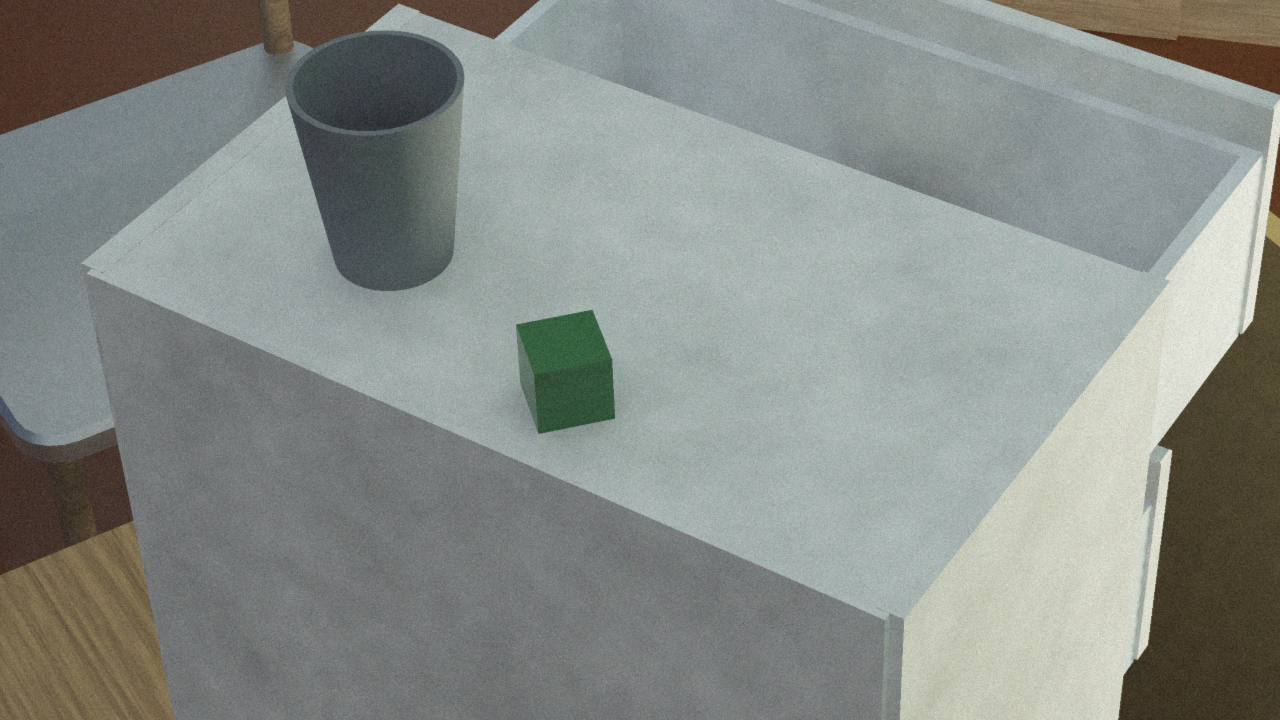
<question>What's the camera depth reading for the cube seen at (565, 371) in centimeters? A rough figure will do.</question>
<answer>112 cm</answer>
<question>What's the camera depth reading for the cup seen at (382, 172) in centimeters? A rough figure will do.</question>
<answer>115 cm</answer>
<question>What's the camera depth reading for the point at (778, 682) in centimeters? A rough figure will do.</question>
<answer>111 cm</answer>
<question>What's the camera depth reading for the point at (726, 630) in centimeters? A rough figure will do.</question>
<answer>111 cm</answer>
